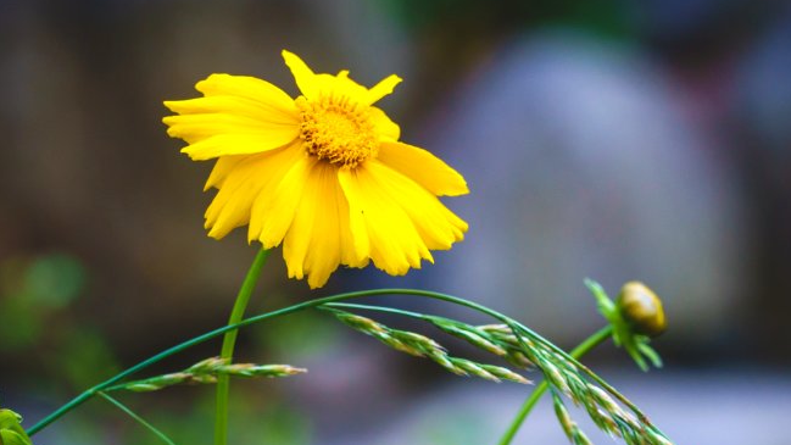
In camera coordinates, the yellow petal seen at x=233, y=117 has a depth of twenty-six centimetres.
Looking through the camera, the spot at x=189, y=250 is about one hundred thirty-three centimetres away.
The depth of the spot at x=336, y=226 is twenty-six centimetres.
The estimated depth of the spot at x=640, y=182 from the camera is one hundred fifty-three centimetres.
